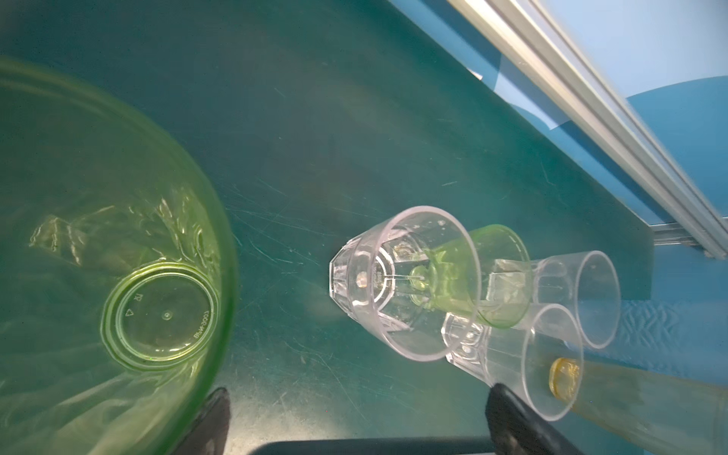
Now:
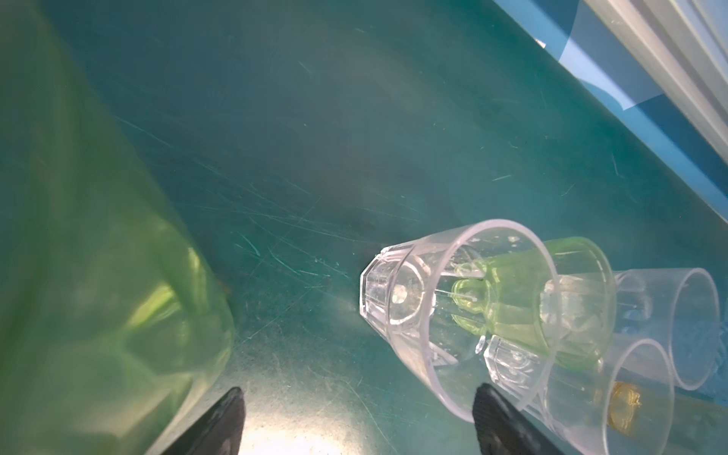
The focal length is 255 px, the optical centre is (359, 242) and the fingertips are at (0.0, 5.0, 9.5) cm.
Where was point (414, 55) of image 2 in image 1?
[371, 83]
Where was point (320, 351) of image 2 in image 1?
[295, 328]
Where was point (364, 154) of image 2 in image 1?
[331, 162]
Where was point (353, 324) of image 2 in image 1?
[324, 305]
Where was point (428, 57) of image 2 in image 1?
[382, 85]
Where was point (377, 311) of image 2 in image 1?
[342, 290]
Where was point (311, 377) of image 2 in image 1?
[288, 351]
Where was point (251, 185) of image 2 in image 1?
[234, 186]
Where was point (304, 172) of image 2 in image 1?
[279, 176]
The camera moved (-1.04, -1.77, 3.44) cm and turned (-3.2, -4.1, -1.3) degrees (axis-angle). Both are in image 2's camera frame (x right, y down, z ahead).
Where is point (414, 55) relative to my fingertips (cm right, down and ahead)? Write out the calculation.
In image 1: (371, 83)
Lens distortion: small
Corrected for the turn = (371, 83) rotated by (3.2, 4.1, 1.3) degrees = (394, 62)
Shift in x = 394 − 414 = -20 px
Pixels from centre = 394 − 359 = 35 px
Depth = (focal length × move right − pixels from centre × move ahead) ÷ shift = (255 × (-1.04) − 35 × 3.44) ÷ (-20) = (-265.2 − 120.4) ÷ (-20) = -385.6 ÷ (-20) = 19.3 cm
Right of the camera ≈ 4.1 cm
Down from the camera ≈ -13.3 cm
From the fingertips = (right, down, depth) − fingertips = (4.1, -13.3, 19.3) − (0.0, 5.0, 9.5) = (4.1, -18.3, 9.8) cm
Between the fingers? no
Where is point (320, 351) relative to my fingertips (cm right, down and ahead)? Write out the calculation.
In image 1: (295, 328)
Lens distortion: small
Corrected for the turn = (295, 328) rotated by (3.2, 4.1, 1.3) degrees = (313, 310)
Shift in y = 310 − 351 = -41 px
Pixels from centre = 310 − 242 = 68 px
Depth = (focal length × move down − pixels from centre × move ahead) ÷ shift = (255 × (-1.77) − 68 × 3.44) ÷ (-41) = (-451.35 − 233.92) ÷ (-41) = -685.27 ÷ (-41) = 16.7 cm
Right of the camera ≈ -2.6 cm
Down from the camera ≈ 6.7 cm
From the fingertips = (right, down, depth) − fingertips = (-2.6, 6.7, 16.7) − (0.0, 5.0, 9.5) = (-2.6, 1.7, 7.2) cm
Between the fingers? no
